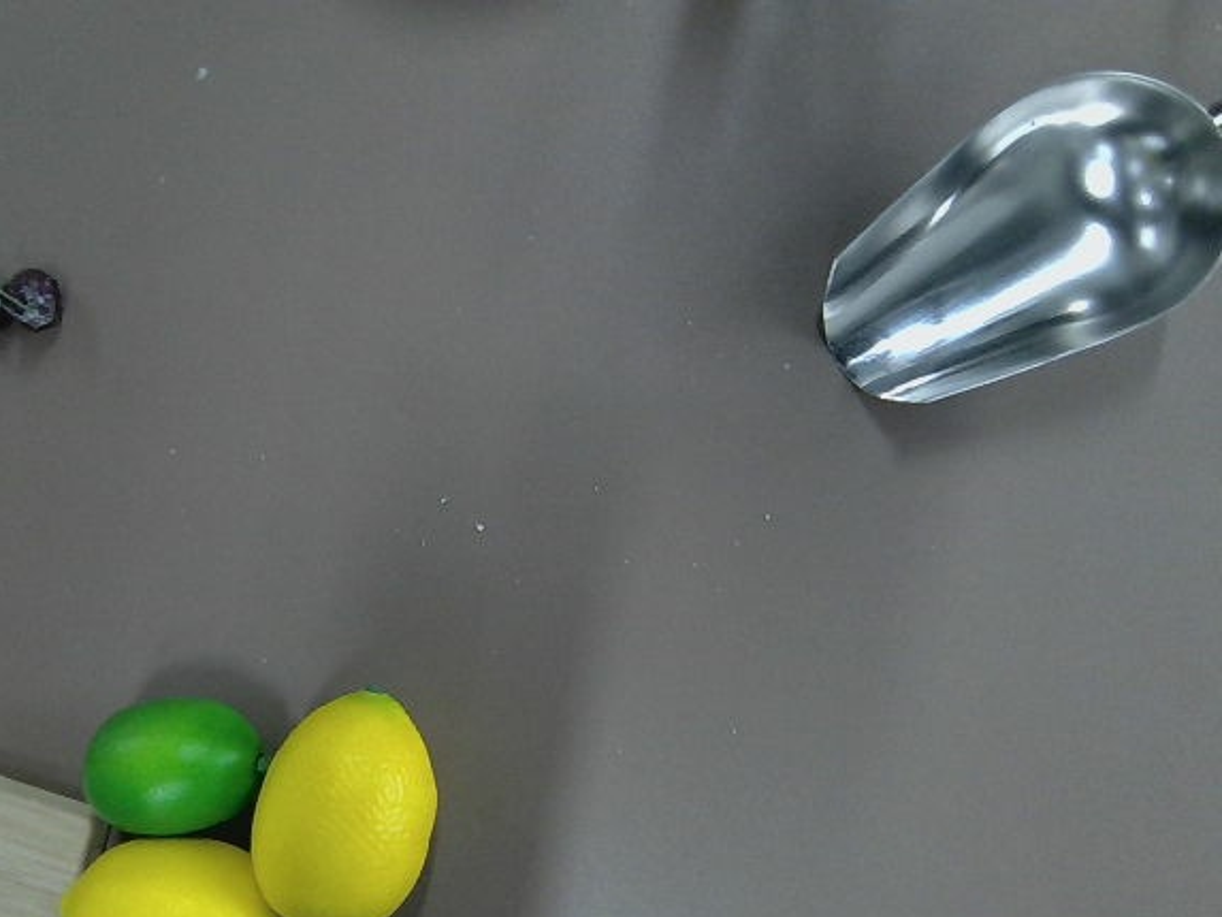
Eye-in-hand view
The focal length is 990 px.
### To stop the metal scoop @ <1067, 222> from being pushed sideways into the lime @ <171, 766>, which side of the metal scoop @ <1067, 222> should a stopper go on, left or right, as the camera sees it?
Left

### Swiping on a touchscreen showing this image from the metal scoop @ <1067, 222> straight over to the lime @ <171, 766>, would the swipe go left or right?
Left

